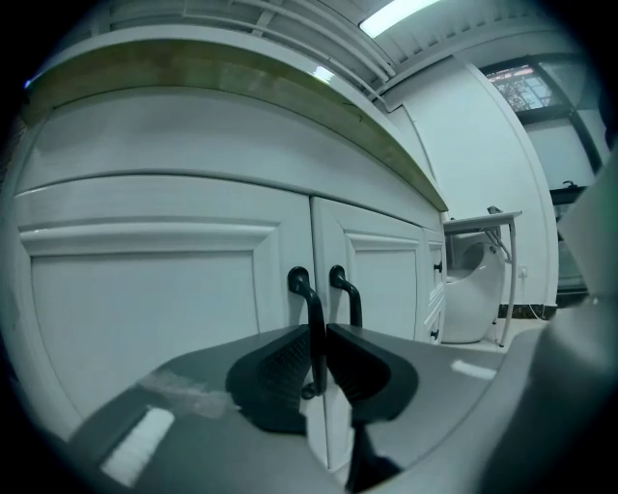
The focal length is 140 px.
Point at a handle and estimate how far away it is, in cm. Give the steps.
Location: (338, 275)
Edges: (333, 266), (362, 322)
Apparent span = √((362 − 333)² + (322 − 266)²) = 63 px
Physical span ≈ 5.0 cm
Depth = focal length × physical span / apparent span = 140 × 5.0 / 63 = 11.1 cm
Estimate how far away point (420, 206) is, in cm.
29.7
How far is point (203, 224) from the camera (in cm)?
7.2
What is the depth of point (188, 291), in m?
0.07
